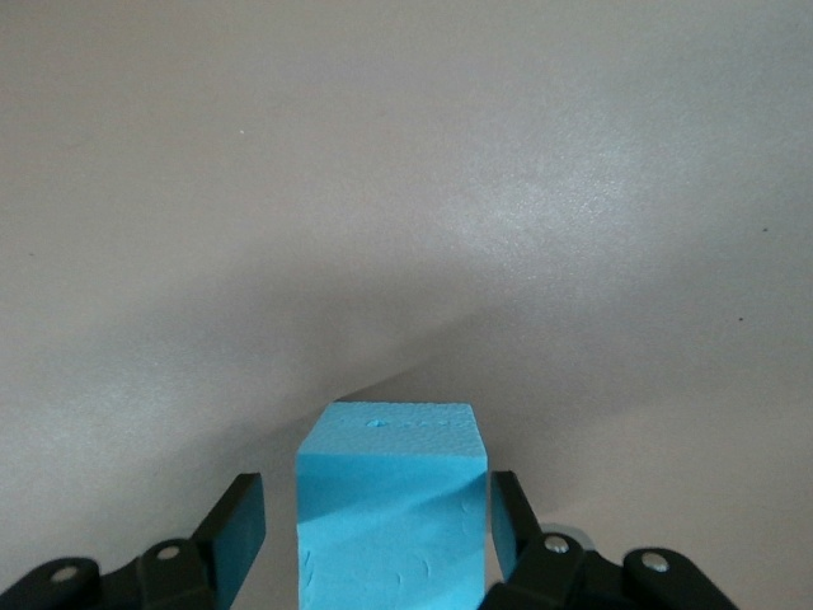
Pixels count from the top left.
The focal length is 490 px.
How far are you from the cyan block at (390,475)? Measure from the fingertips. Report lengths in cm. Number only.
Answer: 1.2
